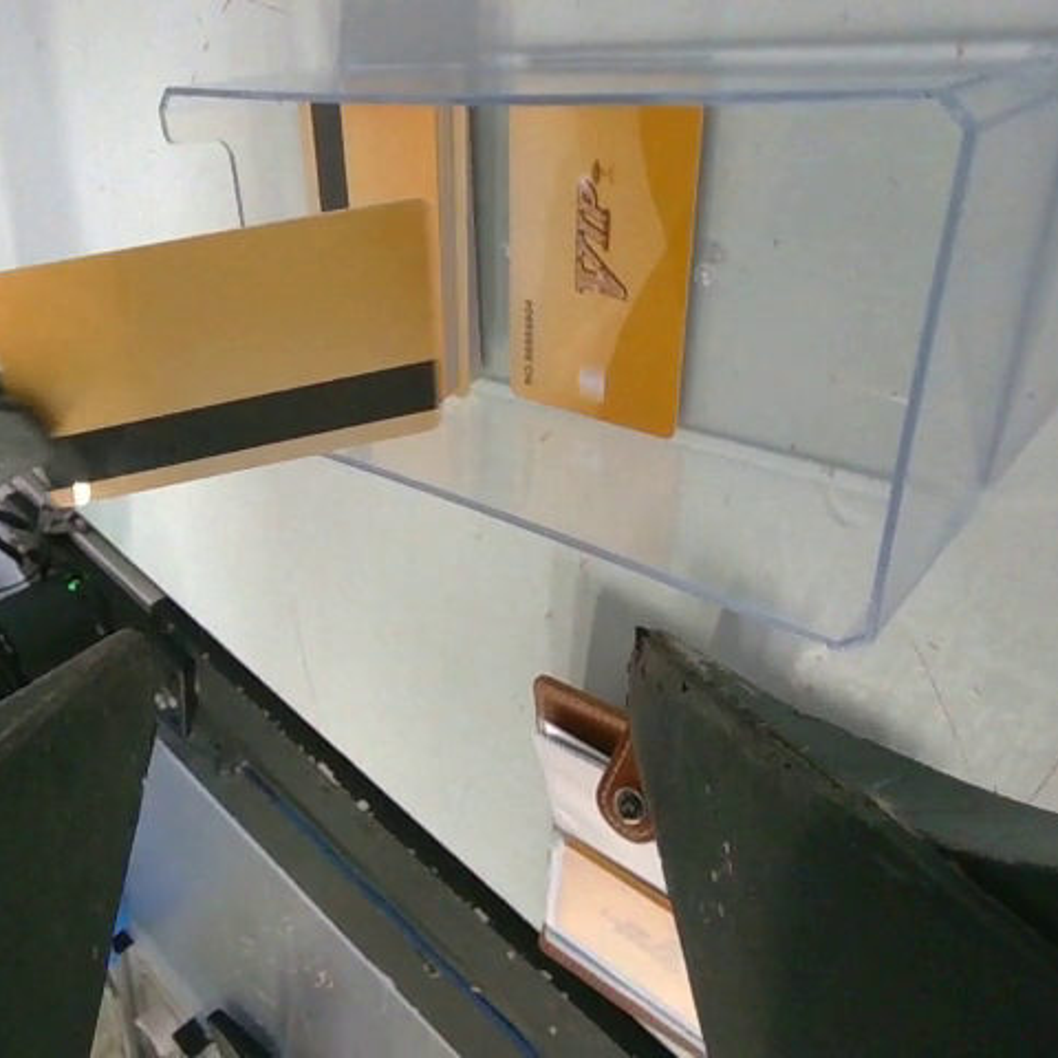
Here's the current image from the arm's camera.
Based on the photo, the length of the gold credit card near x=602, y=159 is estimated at eight centimetres.
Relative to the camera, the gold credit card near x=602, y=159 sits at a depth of twenty-three centimetres.
